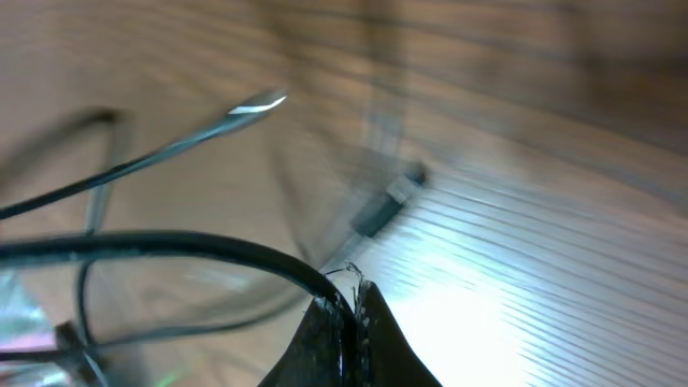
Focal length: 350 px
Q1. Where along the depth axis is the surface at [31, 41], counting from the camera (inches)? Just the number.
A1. 17.0

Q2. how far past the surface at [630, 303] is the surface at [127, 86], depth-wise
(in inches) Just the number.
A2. 7.3

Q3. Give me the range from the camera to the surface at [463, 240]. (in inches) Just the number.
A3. 6.4

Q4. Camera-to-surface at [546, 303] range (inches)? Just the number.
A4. 5.8

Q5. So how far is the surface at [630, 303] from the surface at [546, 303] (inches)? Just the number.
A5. 1.1

